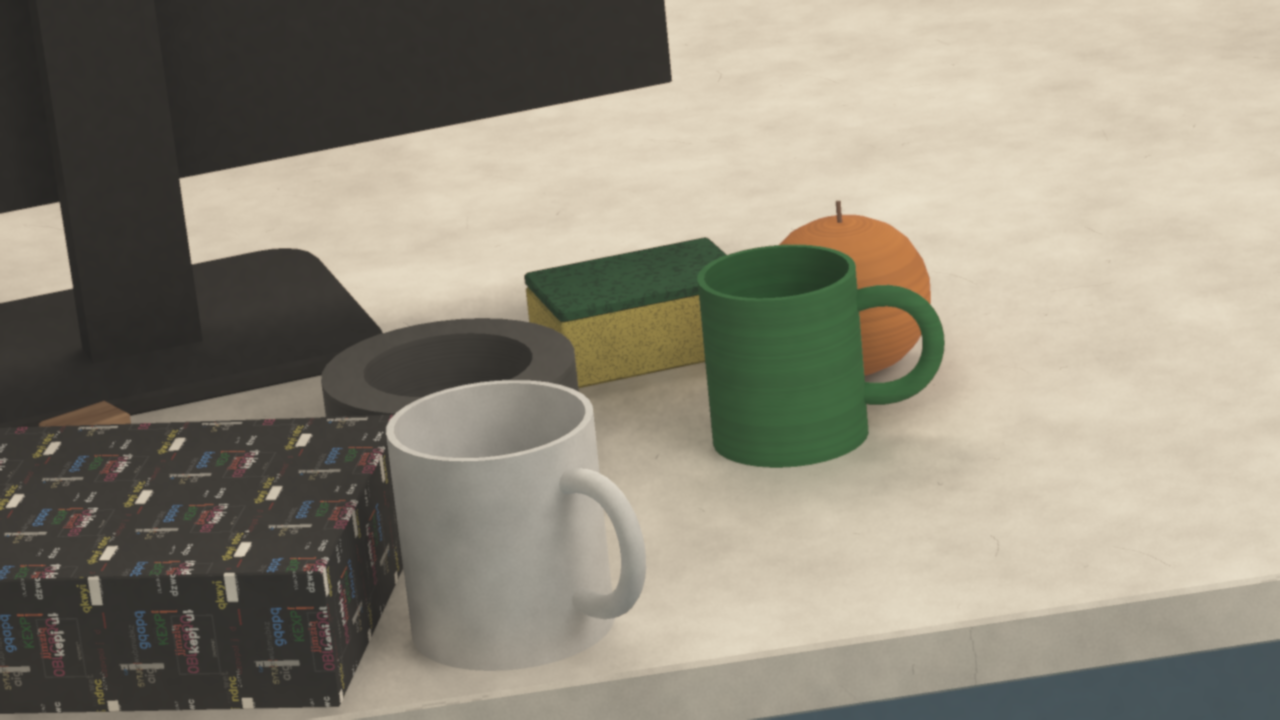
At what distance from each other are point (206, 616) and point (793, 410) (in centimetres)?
30.7

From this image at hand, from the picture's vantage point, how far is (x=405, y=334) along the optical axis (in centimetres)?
178.2

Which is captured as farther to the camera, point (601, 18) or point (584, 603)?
point (601, 18)

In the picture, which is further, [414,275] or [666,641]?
[414,275]

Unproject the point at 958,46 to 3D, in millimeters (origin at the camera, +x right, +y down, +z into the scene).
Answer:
(185, -182, 2274)

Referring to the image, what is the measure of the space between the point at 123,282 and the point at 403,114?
164mm

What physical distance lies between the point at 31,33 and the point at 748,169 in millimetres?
429

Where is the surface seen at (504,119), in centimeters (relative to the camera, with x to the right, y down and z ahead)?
(-7.7, -13.7, 222.6)

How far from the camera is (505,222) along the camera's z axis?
2.060m

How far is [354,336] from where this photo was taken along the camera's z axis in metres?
1.894

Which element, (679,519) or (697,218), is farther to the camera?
(697,218)

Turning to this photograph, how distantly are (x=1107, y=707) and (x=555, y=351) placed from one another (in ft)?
5.698

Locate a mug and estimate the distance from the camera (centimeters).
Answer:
(798,354), 170.0 centimeters

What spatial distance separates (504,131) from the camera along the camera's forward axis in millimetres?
2205

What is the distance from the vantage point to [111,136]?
6.099 ft

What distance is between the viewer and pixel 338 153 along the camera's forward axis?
2196mm

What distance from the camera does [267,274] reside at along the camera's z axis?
6.525ft

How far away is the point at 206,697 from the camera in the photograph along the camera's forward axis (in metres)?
1.545
